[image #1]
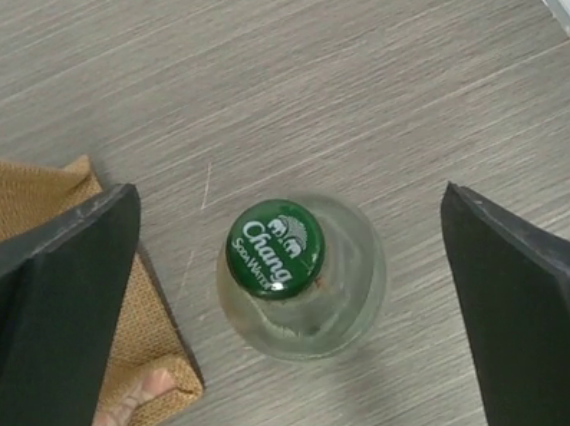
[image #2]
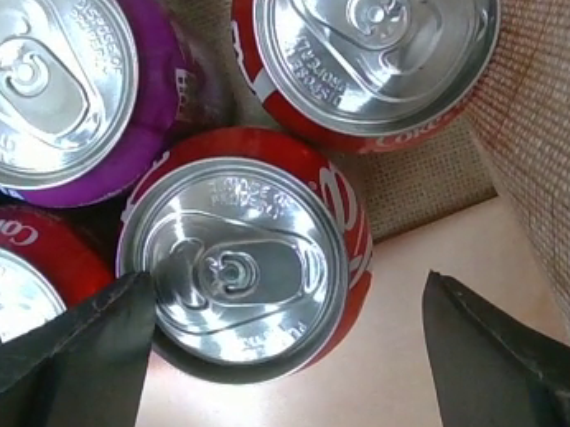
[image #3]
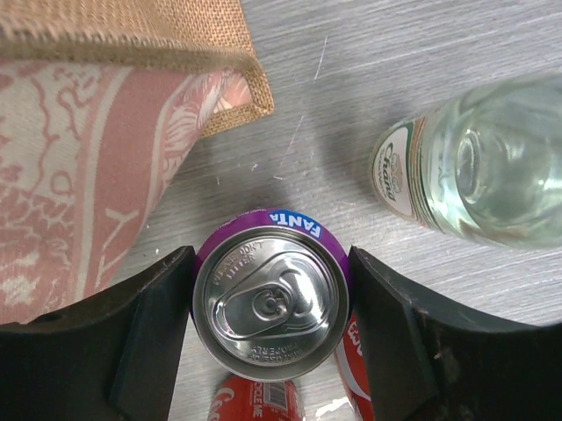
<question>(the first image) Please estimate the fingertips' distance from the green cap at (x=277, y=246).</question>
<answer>1.3 centimetres</answer>
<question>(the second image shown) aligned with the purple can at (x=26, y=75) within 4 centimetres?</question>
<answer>No</answer>
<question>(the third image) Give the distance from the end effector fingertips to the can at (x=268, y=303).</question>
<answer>2.7 centimetres</answer>
